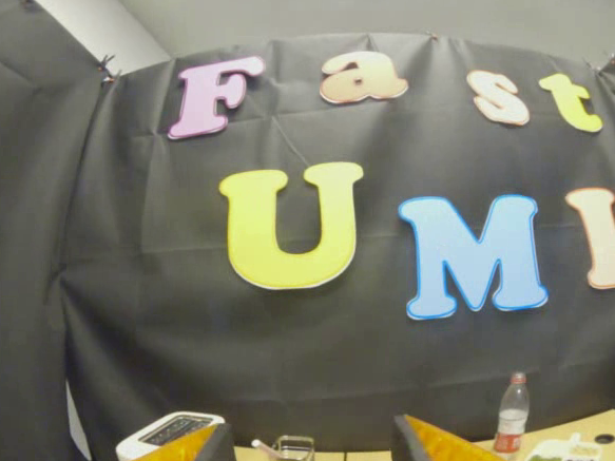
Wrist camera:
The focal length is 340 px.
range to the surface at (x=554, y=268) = 68 centimetres.
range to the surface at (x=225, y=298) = 76 centimetres.
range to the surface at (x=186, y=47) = 237 centimetres.
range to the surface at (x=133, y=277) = 79 centimetres.
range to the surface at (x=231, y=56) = 108 centimetres.
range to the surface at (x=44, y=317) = 68 centimetres.
